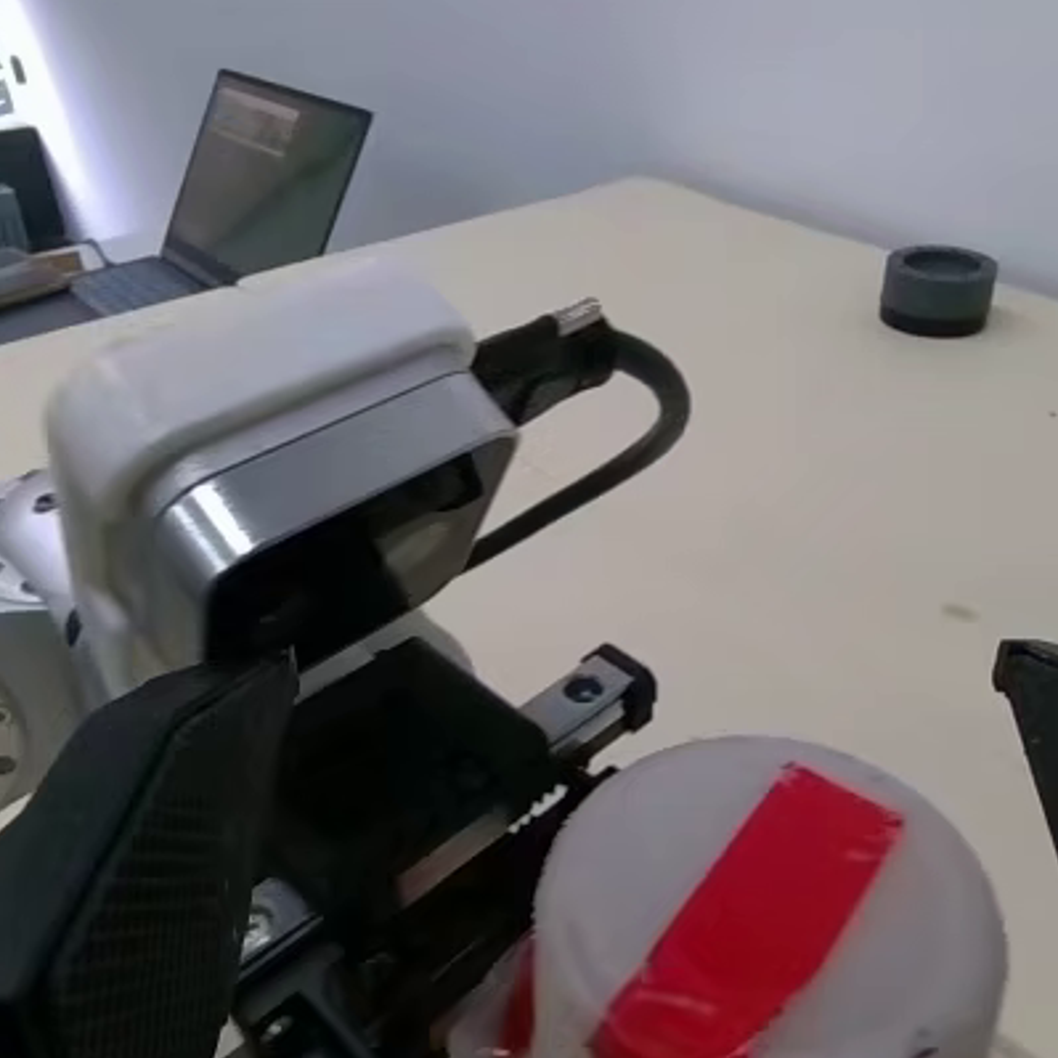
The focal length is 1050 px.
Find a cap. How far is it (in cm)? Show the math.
Location: (770, 966)
Edges: (537, 961), (997, 997)
Apparent size = √((997 - 537)² + (997 - 961)²) = 461 px
Actual size ≈ 3.9 cm
Depth = focal length × actual size / apparent size = 1050 × 3.9 / 461 = 8.9 cm
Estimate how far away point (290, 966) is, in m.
0.135
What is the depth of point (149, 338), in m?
0.115
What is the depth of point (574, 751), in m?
0.164
